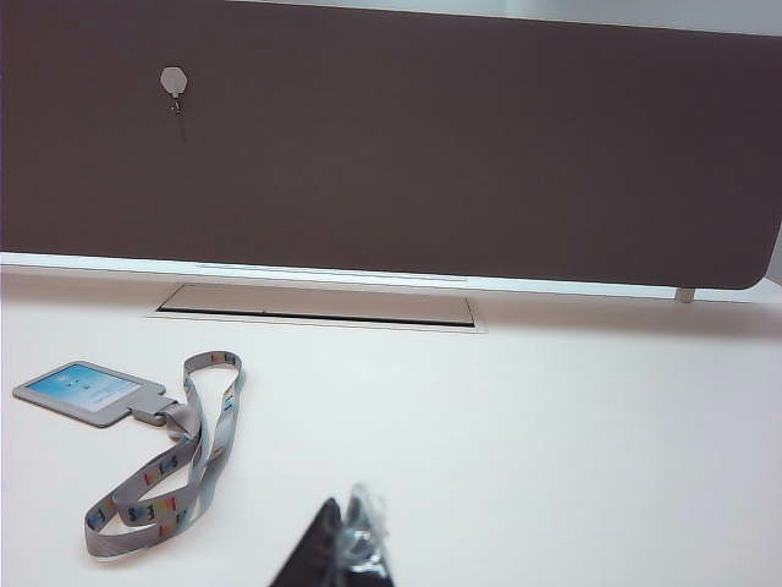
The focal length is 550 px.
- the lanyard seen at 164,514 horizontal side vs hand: left
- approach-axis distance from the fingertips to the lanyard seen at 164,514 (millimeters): 148
